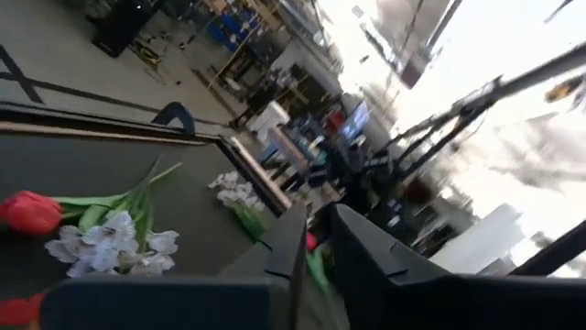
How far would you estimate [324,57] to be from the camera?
184.39 inches

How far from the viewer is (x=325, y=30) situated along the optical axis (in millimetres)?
4638

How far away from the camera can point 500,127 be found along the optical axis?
3.571 m

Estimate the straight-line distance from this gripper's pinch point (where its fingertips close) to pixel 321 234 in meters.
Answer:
0.666

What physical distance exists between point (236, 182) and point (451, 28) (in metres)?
3.890

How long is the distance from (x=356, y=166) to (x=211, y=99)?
177.56 inches

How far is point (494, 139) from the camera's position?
11.832 feet

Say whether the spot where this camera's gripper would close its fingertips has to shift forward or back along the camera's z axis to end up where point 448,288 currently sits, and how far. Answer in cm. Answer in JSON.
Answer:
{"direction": "back", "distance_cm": 7.0}

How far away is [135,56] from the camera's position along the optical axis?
138.86 inches

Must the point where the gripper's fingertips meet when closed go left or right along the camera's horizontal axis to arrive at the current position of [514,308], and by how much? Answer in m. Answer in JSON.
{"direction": "right", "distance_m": 0.016}

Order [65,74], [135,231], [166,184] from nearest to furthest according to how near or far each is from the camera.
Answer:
[135,231]
[166,184]
[65,74]

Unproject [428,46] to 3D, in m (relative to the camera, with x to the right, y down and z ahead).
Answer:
(1.809, -1.632, 3.974)

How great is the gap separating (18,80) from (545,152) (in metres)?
4.814

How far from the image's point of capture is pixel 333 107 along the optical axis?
15.261ft

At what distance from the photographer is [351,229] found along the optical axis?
82 millimetres

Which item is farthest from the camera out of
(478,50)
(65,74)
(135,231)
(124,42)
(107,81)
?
(478,50)

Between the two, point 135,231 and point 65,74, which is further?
point 65,74

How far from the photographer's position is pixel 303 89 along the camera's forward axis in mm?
4777

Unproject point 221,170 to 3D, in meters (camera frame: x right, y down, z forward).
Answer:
(-0.174, 0.006, 0.701)

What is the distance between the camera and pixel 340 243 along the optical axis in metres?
0.090

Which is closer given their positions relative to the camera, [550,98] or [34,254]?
[34,254]

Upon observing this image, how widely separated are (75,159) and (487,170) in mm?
4229

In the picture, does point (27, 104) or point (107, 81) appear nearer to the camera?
point (27, 104)

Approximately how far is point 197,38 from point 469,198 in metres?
4.823

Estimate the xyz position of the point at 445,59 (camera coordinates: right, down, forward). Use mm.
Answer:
(1972, -1417, 3857)

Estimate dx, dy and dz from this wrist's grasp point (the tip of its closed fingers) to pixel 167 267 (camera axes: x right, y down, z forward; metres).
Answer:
(-0.145, 0.086, 0.202)

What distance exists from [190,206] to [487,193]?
159.88 inches
